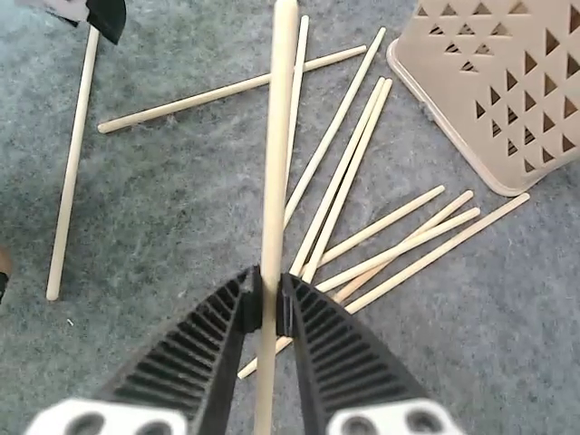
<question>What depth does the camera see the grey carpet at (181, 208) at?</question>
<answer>24.8 centimetres from the camera.</answer>
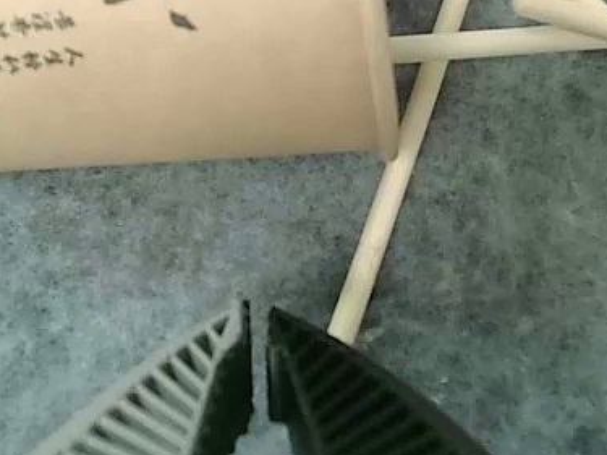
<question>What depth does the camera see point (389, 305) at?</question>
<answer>15.7 centimetres from the camera.</answer>
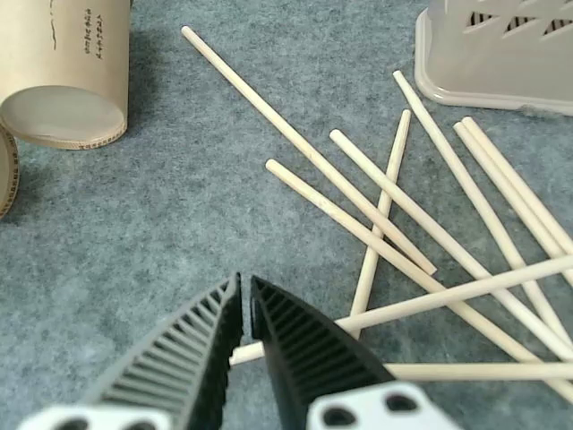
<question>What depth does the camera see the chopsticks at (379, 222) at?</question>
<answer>18.9 centimetres from the camera.</answer>
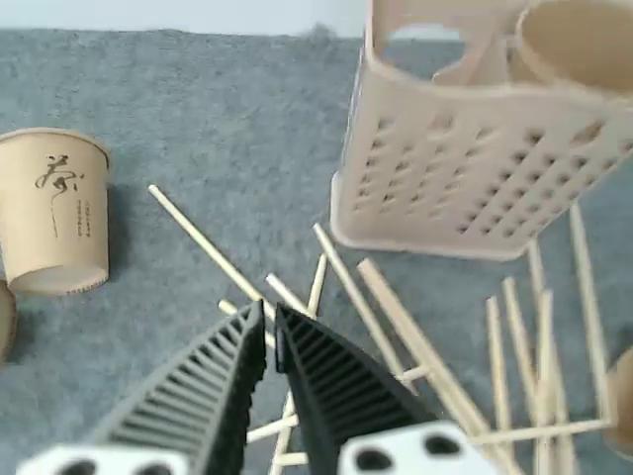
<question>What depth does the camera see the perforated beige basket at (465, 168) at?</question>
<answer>23.9 centimetres from the camera.</answer>
